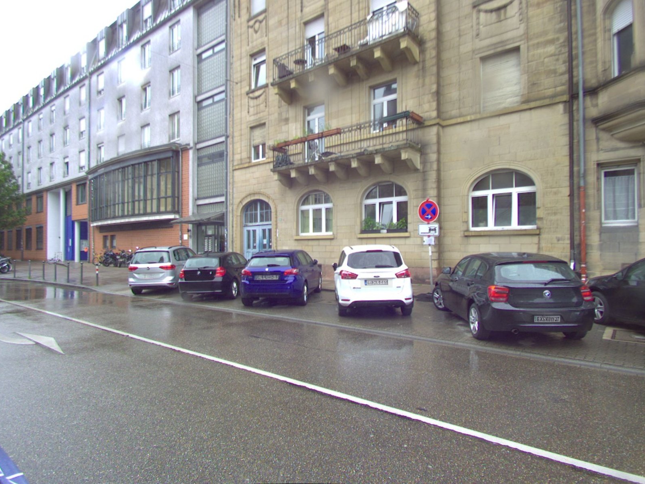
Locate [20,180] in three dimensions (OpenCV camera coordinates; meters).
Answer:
(-34.62, -6.78, 44.21)

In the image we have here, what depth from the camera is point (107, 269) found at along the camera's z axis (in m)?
27.7

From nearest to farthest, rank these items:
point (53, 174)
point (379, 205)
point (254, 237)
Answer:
point (379, 205) → point (254, 237) → point (53, 174)

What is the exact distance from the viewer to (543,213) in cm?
1216

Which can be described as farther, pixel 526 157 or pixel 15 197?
pixel 15 197

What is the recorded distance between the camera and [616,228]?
36.5ft

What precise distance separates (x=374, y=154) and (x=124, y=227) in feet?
70.9

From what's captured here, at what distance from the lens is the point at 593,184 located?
37.5 feet

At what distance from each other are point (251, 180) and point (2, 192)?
3086 centimetres

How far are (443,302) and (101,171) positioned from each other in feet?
92.4

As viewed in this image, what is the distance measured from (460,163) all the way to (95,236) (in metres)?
29.0

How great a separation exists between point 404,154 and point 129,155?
19510mm

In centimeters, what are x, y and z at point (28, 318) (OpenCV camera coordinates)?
(-676, 172, 888)

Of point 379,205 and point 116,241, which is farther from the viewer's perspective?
point 116,241

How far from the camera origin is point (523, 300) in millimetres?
6369

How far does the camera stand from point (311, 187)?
17.0 meters

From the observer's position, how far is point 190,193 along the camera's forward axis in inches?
918

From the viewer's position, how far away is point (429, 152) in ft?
45.5

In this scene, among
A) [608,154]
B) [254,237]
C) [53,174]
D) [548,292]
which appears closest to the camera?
[548,292]

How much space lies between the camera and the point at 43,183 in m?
39.3

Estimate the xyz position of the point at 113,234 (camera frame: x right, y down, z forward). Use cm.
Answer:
(-1583, -58, 2954)

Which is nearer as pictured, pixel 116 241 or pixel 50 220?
pixel 116 241

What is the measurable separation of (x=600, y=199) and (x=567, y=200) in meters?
0.75
